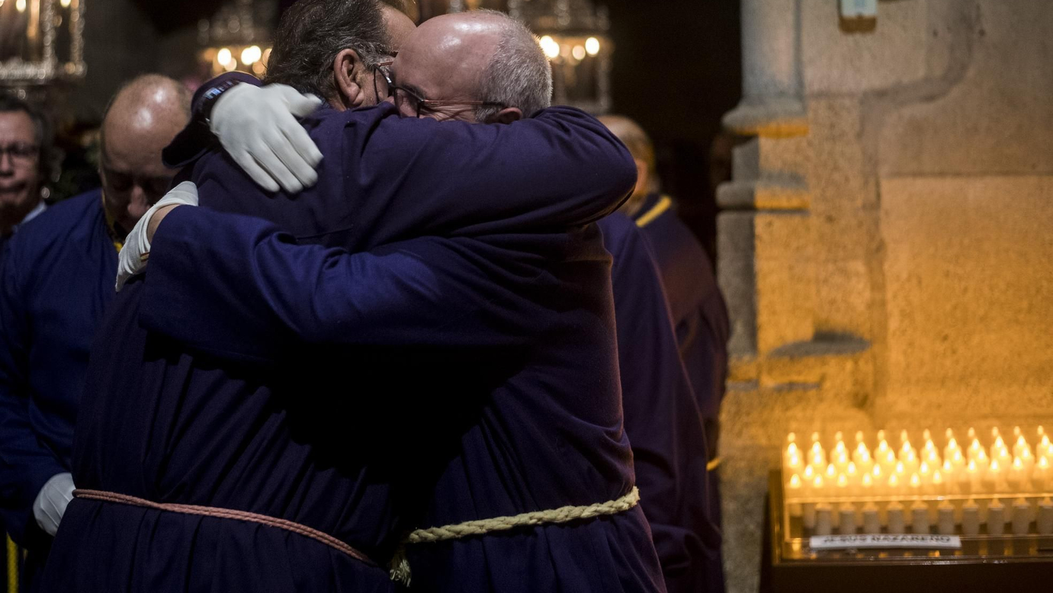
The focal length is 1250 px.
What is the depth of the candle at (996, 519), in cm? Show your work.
Edge pixels: (996, 498), (996, 536)
Physical span ~ 9.6 cm
Span in pixels = 536 - 498 = 38 px
Distance = focal length * physical span / span in pixels = 1250 * 9.6 / 38 = 315.8 cm
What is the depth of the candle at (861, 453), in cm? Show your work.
Edge pixels: (855, 433), (869, 469)
Physical span ~ 10.7 cm
Span in pixels = sqrt((869 - 855)**2 + (469 - 433)**2) = 39 px
Distance = focal length * physical span / span in pixels = 1250 * 10.7 / 39 = 342.9 cm
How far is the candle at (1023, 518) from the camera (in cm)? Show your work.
Edge pixels: (1022, 498), (1020, 534)
Physical span ~ 9.3 cm
Span in pixels = sqrt((1022 - 1020)**2 + (534 - 498)**2) = 36 px
Distance = focal length * physical span / span in pixels = 1250 * 9.3 / 36 = 322.9 cm
